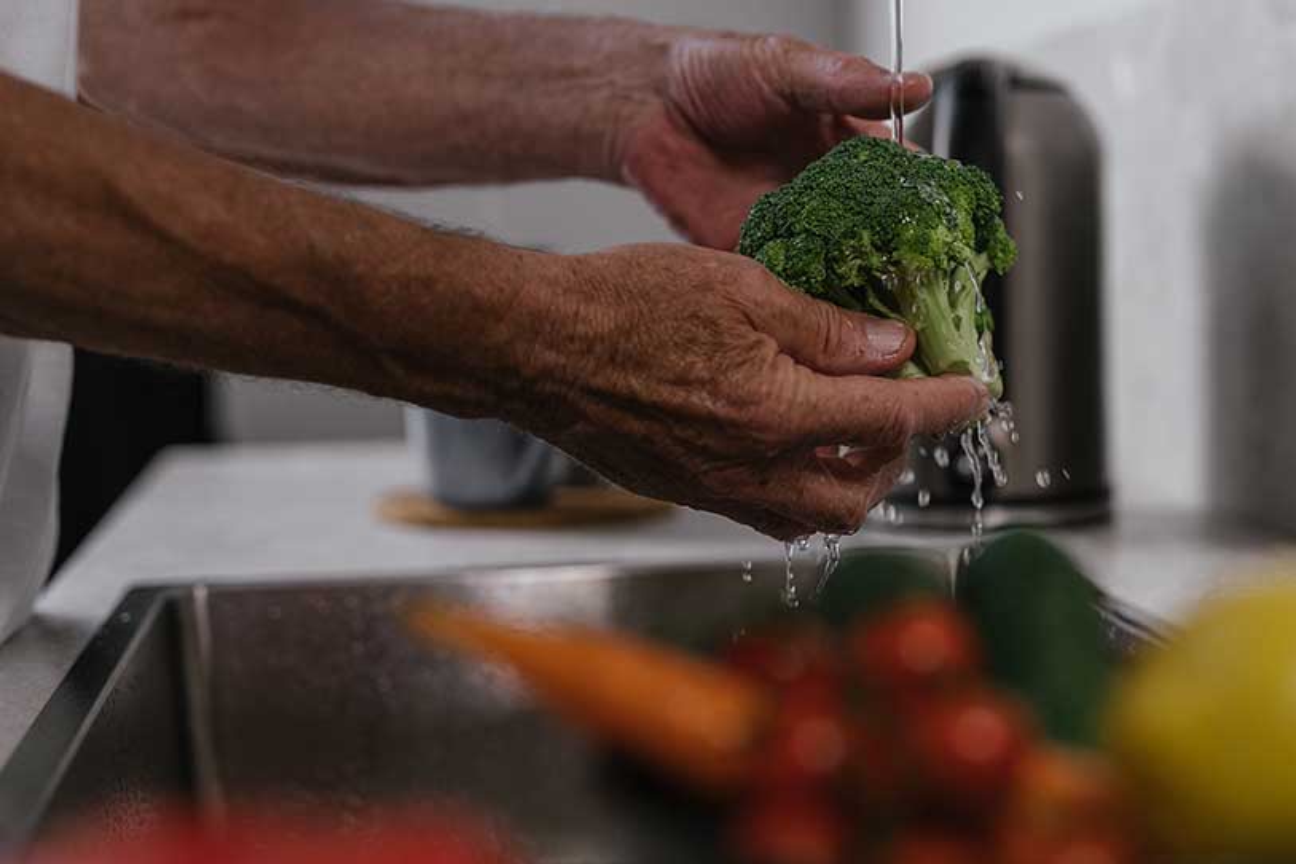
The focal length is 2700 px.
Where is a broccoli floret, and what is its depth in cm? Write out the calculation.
Position in the image: (891, 246)
Edges: (786, 185), (990, 316)
Span in pixels = √((990 − 786)² + (316 − 185)²) = 242 px
Actual span ≈ 9.2 cm
Distance from the camera = focal length × actual span / span in pixels = 2700 × 9.2 / 242 = 102.6 cm
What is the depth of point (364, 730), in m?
1.39
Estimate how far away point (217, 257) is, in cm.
93.4
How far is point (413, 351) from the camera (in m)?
0.99
